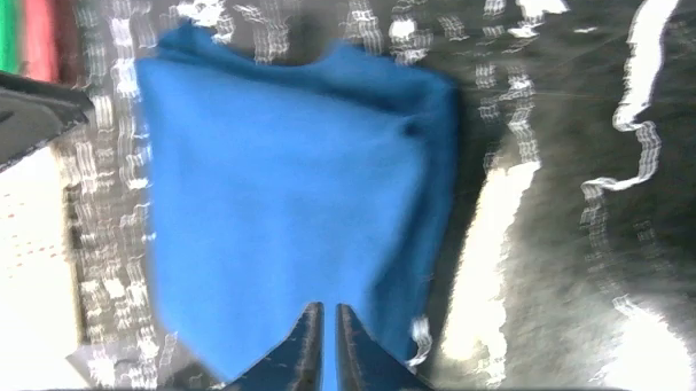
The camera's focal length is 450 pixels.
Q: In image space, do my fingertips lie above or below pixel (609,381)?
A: above
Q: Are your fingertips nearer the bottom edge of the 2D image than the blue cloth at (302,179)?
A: yes
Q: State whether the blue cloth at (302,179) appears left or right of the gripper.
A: left
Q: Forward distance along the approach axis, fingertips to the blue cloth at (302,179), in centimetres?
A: 9
